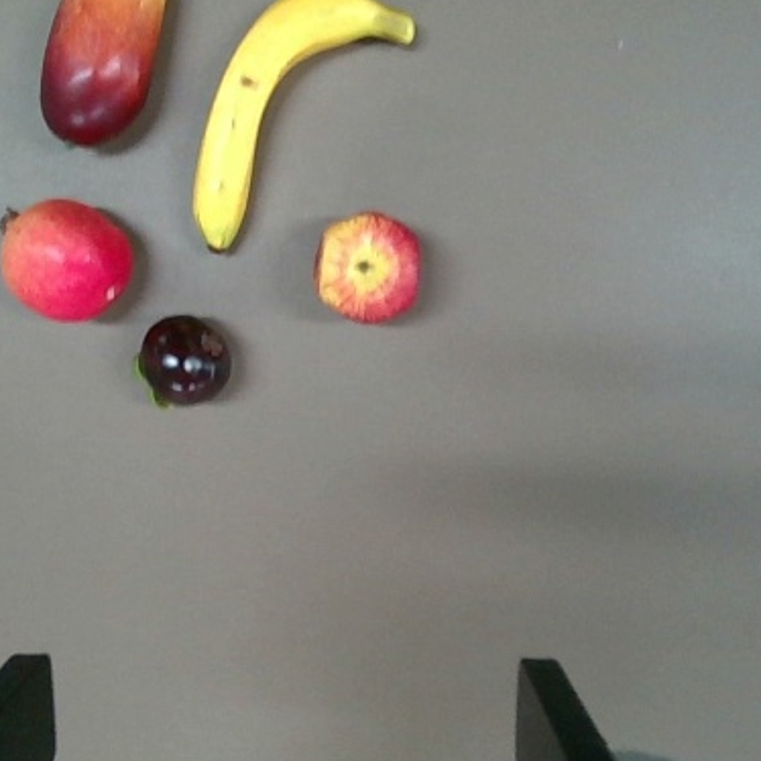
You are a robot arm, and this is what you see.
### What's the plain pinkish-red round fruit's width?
76mm

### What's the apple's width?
62mm

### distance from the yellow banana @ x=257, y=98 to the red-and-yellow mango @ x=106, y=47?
94mm

